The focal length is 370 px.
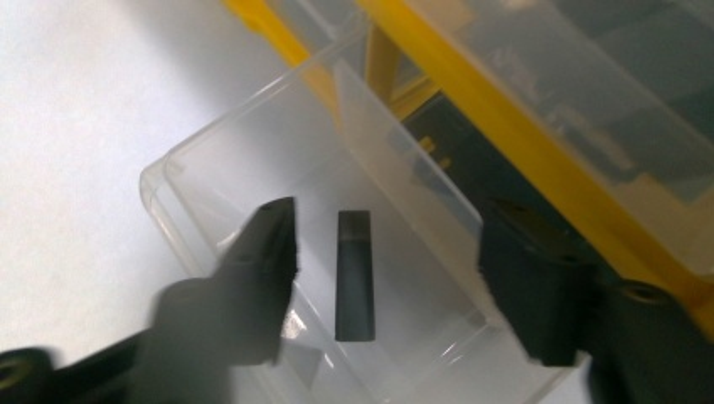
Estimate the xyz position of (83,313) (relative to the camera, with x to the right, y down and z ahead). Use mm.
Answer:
(-148, 61, 197)

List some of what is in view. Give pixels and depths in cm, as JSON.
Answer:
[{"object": "small dark bar", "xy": [354, 273], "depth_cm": 17.2}]

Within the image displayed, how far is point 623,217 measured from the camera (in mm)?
87

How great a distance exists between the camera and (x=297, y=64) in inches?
8.47

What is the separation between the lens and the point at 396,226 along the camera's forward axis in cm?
20.8

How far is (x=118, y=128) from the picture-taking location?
228mm

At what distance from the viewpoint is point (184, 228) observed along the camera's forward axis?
0.209 metres

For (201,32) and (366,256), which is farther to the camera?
(201,32)

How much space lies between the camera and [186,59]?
24.2 centimetres

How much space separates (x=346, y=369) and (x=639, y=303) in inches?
6.04

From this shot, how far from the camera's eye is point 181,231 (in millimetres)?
208

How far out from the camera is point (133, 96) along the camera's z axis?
23.4 centimetres

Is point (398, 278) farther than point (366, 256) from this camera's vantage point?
Yes

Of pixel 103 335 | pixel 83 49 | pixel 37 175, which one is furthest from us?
pixel 83 49

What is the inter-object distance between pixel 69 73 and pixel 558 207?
0.295m

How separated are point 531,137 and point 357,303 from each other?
0.107 meters

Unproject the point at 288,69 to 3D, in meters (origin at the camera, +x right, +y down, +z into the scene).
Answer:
(-0.044, -0.086, 0.238)

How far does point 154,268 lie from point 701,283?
22.6 cm
